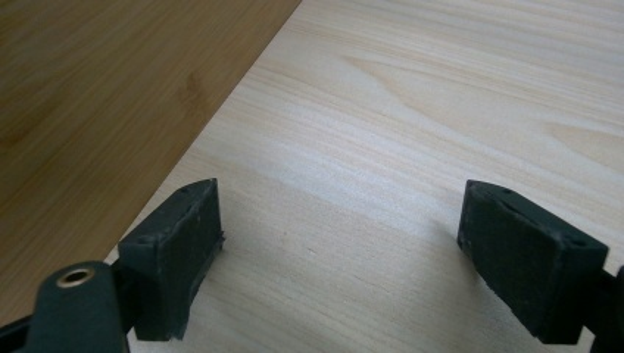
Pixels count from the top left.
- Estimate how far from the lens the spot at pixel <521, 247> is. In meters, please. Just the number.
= 0.067
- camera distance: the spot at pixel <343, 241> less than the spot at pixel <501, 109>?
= yes
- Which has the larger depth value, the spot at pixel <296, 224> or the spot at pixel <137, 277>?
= spot at pixel <296, 224>
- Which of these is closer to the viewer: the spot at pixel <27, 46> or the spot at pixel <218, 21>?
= spot at pixel <27, 46>
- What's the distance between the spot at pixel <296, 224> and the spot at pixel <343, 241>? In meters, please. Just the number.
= 0.016
